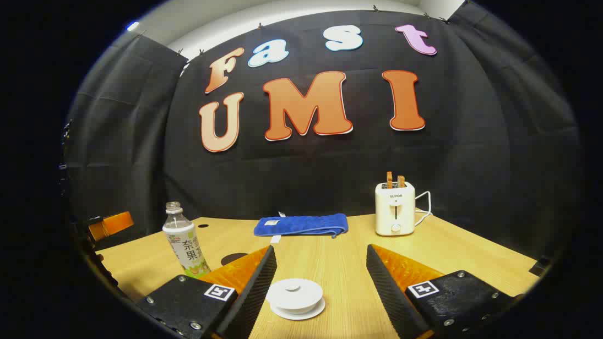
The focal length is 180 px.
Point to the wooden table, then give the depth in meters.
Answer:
(344, 276), 0.304 meters

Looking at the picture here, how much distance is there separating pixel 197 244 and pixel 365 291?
0.306 meters

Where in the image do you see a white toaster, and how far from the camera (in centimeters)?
(395, 207), 47.3 centimeters

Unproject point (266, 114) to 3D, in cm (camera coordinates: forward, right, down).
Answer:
(79.8, -16.9, -29.9)

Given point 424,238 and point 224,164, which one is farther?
point 224,164

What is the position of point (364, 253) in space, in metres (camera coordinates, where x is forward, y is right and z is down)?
(0.392, 0.161, 0.251)

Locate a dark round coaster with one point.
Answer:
(233,257)

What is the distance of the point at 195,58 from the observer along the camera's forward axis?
2.705ft

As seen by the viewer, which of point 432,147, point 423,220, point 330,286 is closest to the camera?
point 330,286

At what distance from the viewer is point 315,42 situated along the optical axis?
0.732 metres

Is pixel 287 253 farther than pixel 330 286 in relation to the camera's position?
Yes

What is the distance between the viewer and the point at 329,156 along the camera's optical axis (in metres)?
0.766

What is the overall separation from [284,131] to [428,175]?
2.323ft

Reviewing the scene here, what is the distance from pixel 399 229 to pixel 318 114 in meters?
0.621

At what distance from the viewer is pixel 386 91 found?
2.217ft

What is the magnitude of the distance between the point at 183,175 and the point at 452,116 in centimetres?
149.7

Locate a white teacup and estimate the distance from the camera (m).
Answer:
[296, 298], 0.183 m

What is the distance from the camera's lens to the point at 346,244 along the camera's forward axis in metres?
0.476

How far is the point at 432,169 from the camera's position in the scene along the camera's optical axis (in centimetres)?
65.7

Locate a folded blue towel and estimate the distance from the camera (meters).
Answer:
(300, 225), 0.637 meters

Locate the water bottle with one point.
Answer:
(183, 244)

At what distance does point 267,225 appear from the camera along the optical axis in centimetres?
68.1

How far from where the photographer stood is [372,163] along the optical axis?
2.400 ft
